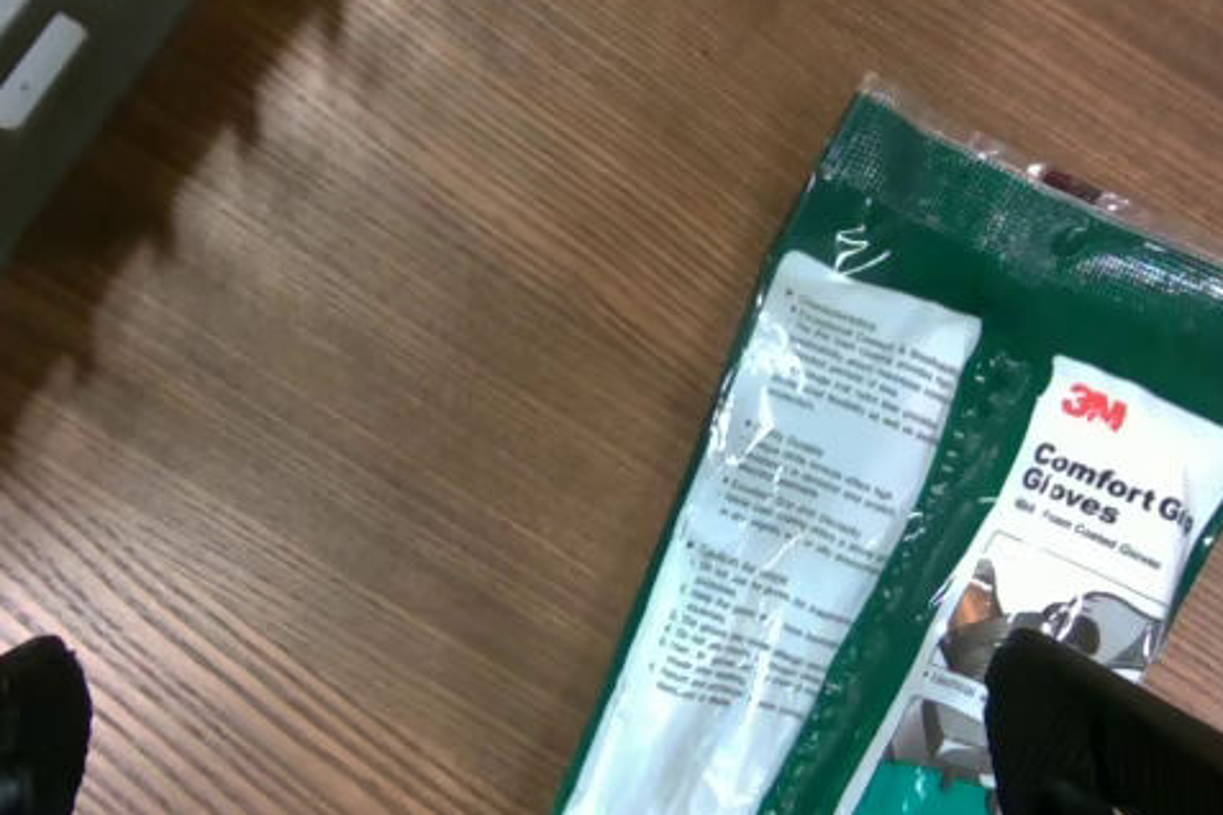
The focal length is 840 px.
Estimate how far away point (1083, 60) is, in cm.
21.7
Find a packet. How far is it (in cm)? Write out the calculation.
Position in the image: (1011, 365)
Endpoints: (697, 456), (1149, 662)
Size in the image = √((1149 - 697)² + (662 - 456)²) = 497 px
Real size ≈ 12.6 cm
Depth = focal length · real size / size in the image = 840 · 12.6 / 497 = 21.3 cm
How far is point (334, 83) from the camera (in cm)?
21.7
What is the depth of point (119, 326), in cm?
22.0
